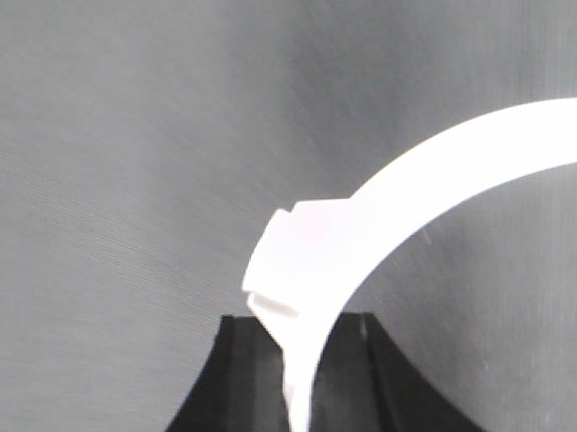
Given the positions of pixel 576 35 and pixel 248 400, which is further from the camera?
pixel 576 35

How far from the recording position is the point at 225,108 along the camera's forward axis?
248 millimetres

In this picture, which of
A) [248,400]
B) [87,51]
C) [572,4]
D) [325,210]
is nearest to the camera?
[248,400]

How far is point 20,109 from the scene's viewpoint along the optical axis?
259 mm

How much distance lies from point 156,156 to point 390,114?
113 millimetres

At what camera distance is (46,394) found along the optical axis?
0.261 m

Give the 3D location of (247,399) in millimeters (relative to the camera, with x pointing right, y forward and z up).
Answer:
(-7, 91, -32)

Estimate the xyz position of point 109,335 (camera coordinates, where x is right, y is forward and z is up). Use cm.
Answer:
(-8.7, 25.7, -5.8)

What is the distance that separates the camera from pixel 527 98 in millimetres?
233

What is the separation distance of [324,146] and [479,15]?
91mm

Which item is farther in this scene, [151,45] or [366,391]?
[151,45]

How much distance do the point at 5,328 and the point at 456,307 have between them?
0.714ft

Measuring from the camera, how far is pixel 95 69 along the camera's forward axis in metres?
0.255

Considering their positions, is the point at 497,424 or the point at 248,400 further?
the point at 497,424

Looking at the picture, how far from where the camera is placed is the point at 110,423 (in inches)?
10.16

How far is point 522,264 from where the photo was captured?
0.761 ft

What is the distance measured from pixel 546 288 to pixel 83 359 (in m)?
0.219

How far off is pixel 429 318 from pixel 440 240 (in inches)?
1.42

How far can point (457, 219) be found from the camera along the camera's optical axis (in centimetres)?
23.7

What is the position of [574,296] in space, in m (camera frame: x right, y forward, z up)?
(0.126, 0.229, -0.036)

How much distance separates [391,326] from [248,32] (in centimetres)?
15.3

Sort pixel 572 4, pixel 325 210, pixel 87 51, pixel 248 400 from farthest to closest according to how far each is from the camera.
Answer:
pixel 87 51, pixel 572 4, pixel 325 210, pixel 248 400

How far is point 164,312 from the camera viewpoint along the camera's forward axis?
0.833 feet
